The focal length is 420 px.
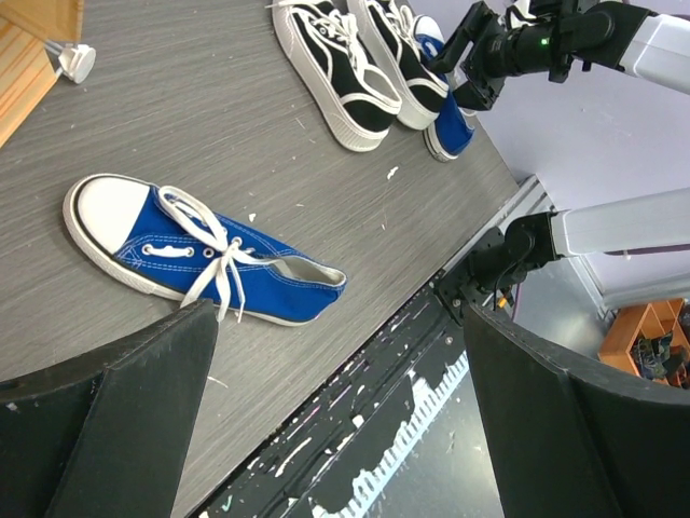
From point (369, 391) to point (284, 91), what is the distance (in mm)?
383

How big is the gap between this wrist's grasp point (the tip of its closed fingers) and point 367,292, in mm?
373

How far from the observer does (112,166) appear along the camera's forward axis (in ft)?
1.29

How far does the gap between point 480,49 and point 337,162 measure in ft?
0.79

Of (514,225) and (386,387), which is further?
(514,225)

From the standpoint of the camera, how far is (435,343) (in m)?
0.56

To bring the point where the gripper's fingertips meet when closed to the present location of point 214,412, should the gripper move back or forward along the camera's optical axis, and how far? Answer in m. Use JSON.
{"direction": "forward", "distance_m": 0.236}

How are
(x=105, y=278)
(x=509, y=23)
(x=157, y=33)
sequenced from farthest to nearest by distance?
(x=509, y=23) → (x=157, y=33) → (x=105, y=278)

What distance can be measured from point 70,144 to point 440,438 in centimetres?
51.0

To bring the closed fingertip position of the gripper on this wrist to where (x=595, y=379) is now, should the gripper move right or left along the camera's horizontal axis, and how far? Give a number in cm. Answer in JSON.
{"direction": "right", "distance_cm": 5.1}

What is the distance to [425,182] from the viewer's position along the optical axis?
0.64m

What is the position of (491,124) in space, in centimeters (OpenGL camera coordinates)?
(28.7, 26.7, -82.7)

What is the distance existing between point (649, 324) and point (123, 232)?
93.0 cm

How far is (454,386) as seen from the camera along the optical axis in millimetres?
557

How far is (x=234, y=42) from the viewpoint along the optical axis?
0.51 m

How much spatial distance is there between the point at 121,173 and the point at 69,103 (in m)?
0.08

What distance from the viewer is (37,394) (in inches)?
2.55

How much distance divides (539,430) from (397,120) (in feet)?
1.99

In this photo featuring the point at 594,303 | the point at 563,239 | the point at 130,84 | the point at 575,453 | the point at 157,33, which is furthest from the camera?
the point at 594,303

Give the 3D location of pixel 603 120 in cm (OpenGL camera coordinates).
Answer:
(43.6, 23.7, -70.7)

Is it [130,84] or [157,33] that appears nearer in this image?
[130,84]

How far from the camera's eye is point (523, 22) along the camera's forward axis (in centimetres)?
51.4

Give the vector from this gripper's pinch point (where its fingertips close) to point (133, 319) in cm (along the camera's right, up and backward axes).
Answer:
(-18.4, -3.5, -21.9)

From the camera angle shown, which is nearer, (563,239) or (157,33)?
(157,33)

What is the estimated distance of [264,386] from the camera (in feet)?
1.37

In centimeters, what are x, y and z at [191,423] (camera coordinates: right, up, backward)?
(-4.6, -4.8, -12.5)

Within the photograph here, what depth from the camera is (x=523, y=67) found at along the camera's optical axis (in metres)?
0.50
